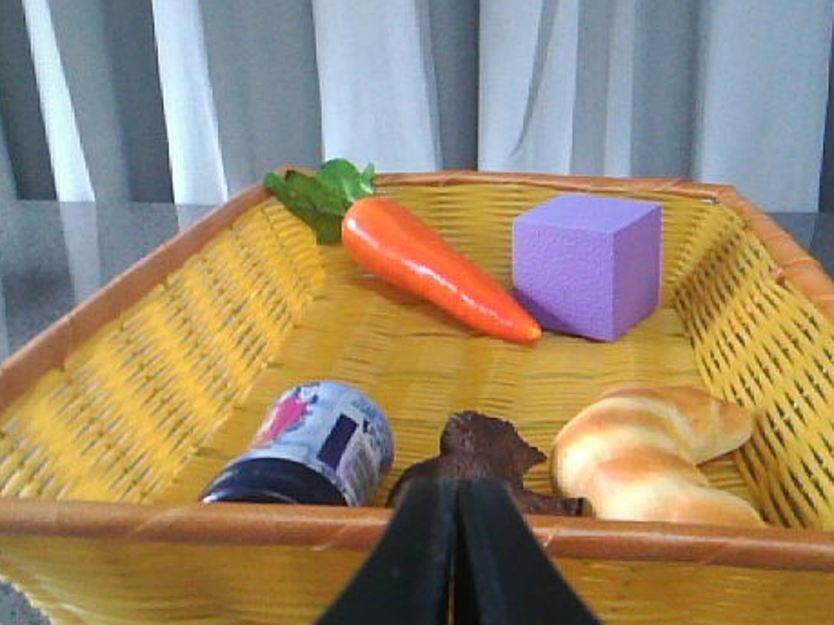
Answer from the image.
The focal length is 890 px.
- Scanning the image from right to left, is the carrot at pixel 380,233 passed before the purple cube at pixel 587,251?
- no
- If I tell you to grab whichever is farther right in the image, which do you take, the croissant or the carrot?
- the croissant
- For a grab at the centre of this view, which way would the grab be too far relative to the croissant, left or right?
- left
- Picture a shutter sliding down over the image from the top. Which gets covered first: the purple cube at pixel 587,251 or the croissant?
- the purple cube
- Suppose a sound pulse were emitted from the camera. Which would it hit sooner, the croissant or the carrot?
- the croissant
